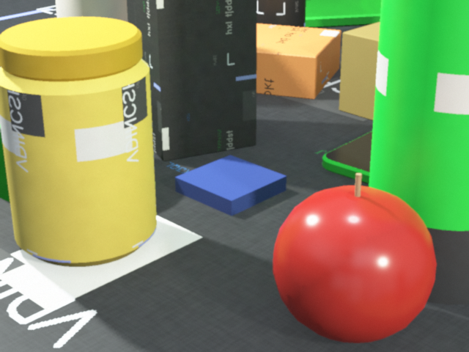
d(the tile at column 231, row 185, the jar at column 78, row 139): 0.129 metres
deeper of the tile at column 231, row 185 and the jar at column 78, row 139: the tile
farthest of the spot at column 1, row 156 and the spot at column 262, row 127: the spot at column 262, row 127
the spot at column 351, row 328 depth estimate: 0.348 metres
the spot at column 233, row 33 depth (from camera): 0.548 metres
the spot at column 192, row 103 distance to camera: 0.555 metres
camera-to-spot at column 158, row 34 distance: 0.527 metres
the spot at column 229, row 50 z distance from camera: 0.552 metres
